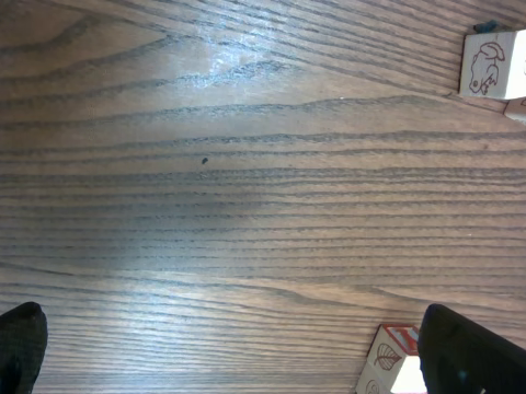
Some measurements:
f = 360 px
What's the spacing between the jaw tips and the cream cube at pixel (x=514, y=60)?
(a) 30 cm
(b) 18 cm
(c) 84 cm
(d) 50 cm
(b) 18 cm
